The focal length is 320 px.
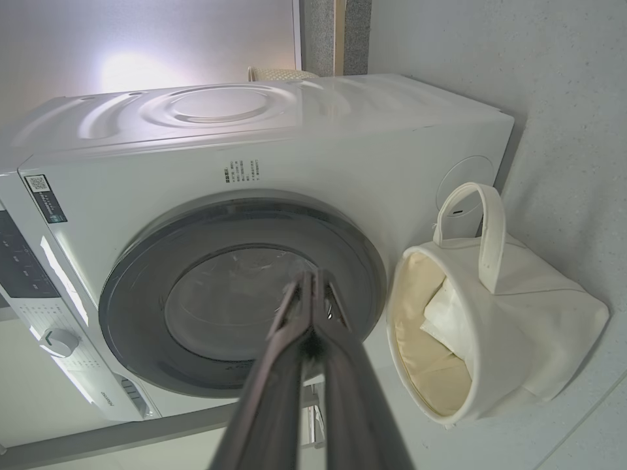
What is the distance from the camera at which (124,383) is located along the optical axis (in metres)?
0.590

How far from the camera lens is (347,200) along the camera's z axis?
0.476 metres

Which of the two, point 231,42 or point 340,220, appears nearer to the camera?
point 340,220

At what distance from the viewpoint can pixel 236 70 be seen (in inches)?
48.42

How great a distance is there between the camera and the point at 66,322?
485 millimetres

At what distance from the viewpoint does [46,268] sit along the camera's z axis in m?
0.427

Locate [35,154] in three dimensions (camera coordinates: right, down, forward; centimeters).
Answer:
(-34.6, -10.0, 38.8)

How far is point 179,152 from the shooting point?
389mm

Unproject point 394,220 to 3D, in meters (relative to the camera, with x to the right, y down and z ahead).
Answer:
(0.128, -0.022, 0.509)

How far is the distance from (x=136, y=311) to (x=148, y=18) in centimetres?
107.8

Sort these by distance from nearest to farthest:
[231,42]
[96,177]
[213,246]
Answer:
1. [96,177]
2. [213,246]
3. [231,42]

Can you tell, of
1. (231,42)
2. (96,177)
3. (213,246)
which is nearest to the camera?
(96,177)

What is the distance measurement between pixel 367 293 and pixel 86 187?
0.442 metres

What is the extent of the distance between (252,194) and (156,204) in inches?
4.92

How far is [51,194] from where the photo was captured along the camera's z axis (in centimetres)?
37.7

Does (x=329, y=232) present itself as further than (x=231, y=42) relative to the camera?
No

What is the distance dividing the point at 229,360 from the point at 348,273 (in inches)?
12.16

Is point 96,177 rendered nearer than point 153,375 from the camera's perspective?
Yes

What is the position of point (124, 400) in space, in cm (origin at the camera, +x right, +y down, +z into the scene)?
(-36.6, 32.1, 61.3)

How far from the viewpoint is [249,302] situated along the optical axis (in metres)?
0.590

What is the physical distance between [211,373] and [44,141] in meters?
0.480

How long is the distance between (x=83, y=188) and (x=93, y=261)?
0.109 metres

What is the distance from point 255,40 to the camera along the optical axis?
3.922 feet
